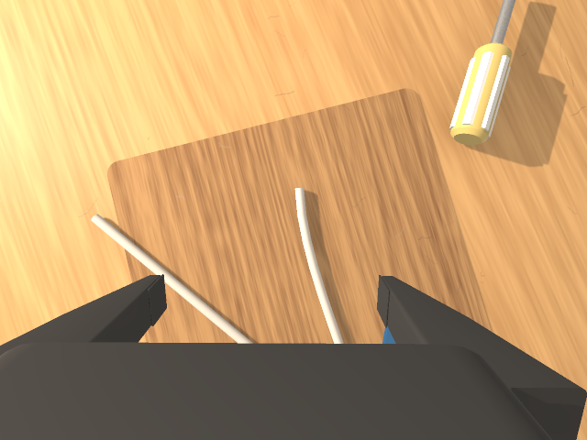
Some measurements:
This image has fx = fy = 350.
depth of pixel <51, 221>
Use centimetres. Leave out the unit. 23.5
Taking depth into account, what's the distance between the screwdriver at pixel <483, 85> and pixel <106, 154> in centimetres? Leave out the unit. 25.9
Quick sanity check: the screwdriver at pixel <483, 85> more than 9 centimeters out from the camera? Yep.
